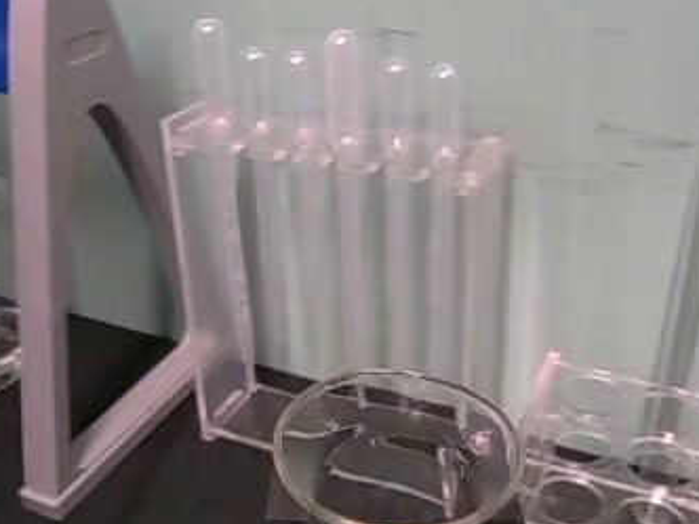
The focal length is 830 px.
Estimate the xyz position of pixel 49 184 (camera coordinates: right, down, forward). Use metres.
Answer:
(-0.134, -0.035, 0.369)

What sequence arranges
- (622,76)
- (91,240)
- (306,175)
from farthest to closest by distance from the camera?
1. (91,240)
2. (306,175)
3. (622,76)

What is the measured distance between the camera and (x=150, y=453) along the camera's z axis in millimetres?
454

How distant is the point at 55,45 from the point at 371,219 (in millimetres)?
176

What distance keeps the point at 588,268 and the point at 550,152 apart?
2.38 inches

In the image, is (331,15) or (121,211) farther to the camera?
(121,211)

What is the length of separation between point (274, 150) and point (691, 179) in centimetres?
18.3

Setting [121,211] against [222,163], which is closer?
[222,163]

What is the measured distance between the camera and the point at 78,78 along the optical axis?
0.373 m

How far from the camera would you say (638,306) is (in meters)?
0.395

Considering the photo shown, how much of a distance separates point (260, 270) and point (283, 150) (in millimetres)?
123

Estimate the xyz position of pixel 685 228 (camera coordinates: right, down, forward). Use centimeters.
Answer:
(14.9, -1.5, 36.7)

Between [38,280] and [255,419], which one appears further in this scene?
[255,419]

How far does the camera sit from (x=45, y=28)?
35.0cm

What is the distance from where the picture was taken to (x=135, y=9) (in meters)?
0.450

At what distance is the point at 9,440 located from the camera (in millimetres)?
467

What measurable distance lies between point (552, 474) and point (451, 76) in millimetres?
207

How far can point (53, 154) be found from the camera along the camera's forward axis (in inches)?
14.52

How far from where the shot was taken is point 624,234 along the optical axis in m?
0.381

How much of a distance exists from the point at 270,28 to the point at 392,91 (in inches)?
3.98

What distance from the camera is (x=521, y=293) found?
0.422m

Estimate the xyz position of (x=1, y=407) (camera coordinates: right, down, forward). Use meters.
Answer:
(-0.206, 0.086, 0.493)

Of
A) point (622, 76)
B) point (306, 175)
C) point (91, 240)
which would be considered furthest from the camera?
point (91, 240)
